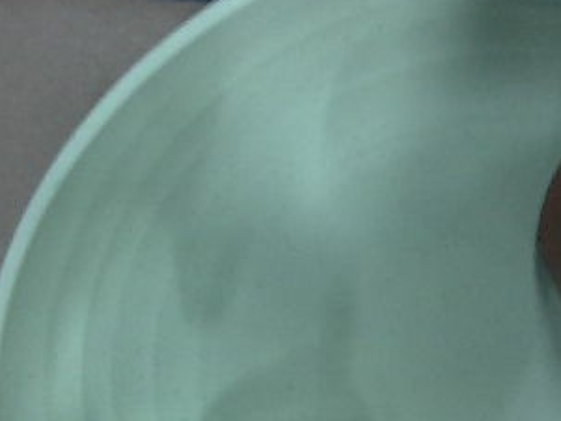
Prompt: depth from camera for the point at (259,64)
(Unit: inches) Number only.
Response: 6.0

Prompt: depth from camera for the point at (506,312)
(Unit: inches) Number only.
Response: 7.0

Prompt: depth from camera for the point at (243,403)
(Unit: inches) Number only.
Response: 7.3

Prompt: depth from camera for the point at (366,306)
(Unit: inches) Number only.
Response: 7.0

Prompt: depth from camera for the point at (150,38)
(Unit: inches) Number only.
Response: 6.5

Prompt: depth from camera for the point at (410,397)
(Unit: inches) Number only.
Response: 7.3

